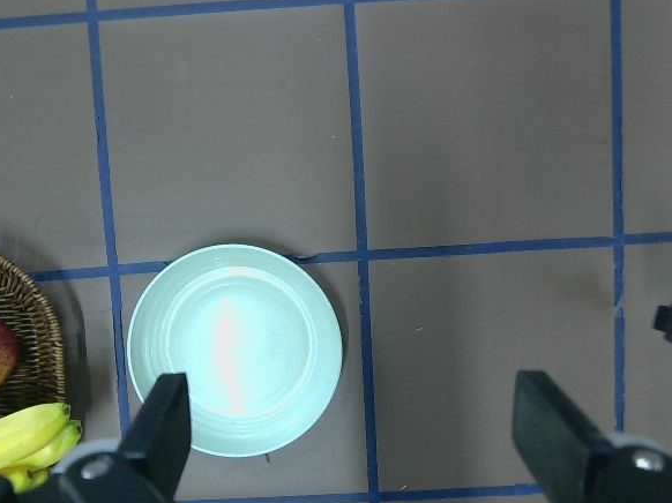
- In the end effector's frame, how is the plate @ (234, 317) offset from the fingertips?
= left: 9.2 cm / down: 9.4 cm / forward: 33.8 cm
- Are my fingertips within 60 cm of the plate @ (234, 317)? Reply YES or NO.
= YES
